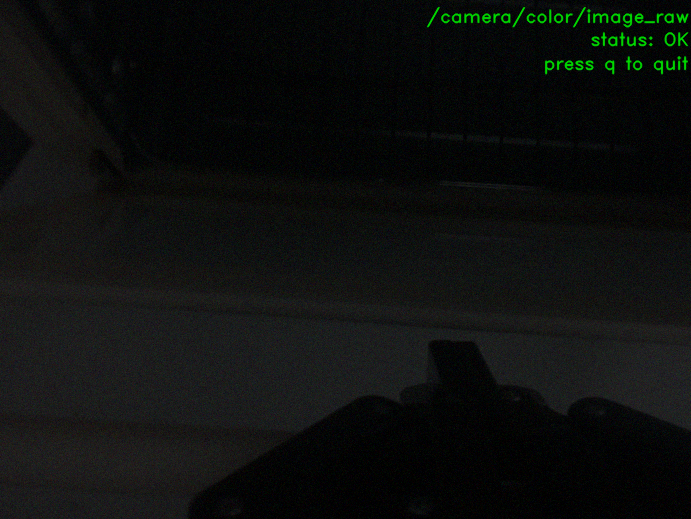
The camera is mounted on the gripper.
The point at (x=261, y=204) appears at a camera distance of 41.8 cm.
